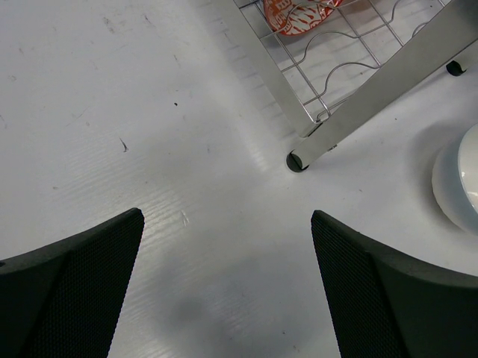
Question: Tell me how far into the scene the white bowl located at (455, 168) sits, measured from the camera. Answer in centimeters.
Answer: 26.0 centimeters.

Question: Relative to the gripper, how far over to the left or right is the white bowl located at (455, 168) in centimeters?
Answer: 20.1 centimeters to the right.

